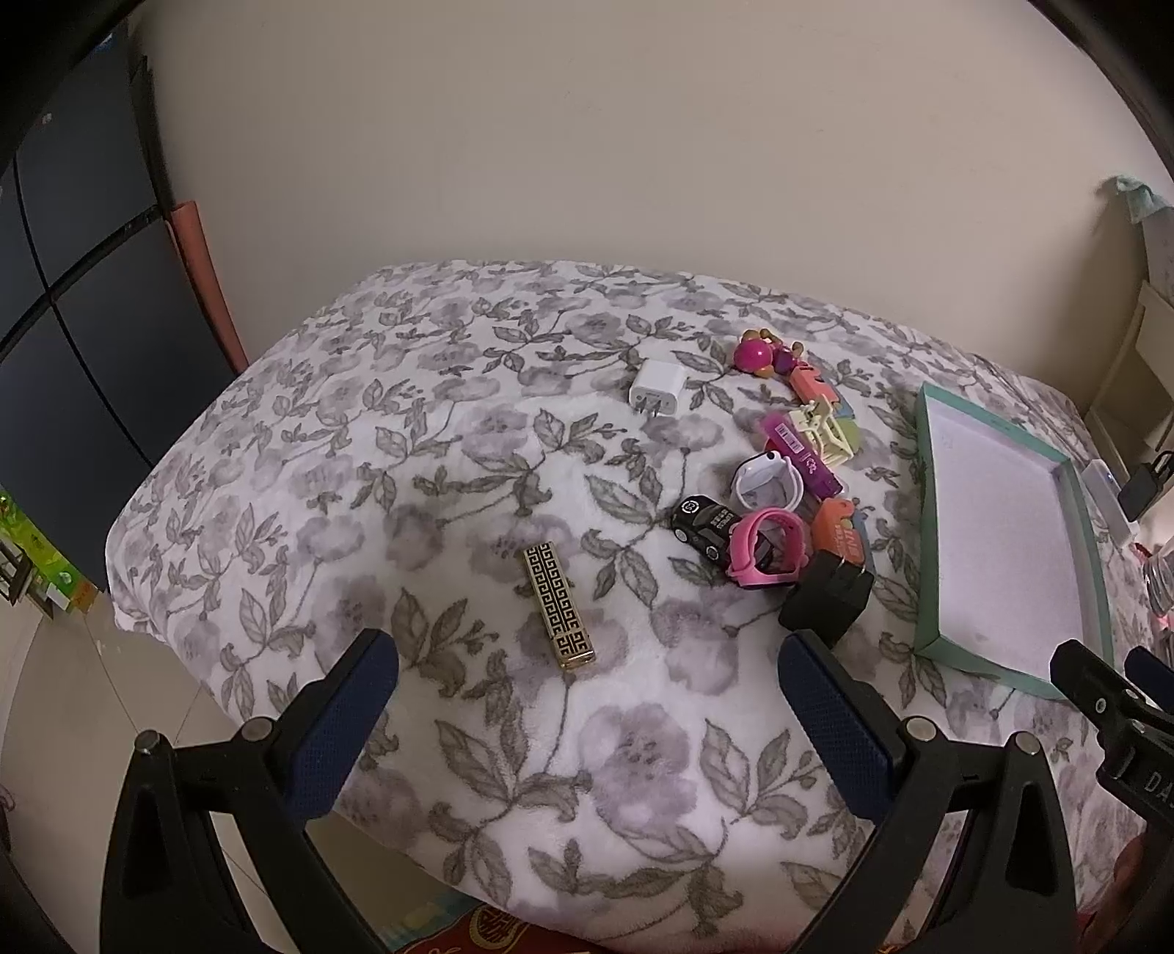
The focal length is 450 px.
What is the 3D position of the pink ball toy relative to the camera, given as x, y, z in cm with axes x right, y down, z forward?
(16.3, -14.2, 39.3)
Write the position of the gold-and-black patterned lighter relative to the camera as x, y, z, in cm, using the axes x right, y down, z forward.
(-1.5, 5.9, 25.9)
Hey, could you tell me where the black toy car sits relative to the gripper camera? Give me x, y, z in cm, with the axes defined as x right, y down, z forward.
(7.6, 1.2, 28.0)
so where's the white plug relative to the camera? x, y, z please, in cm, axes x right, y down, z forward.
(6.0, -10.0, 36.7)
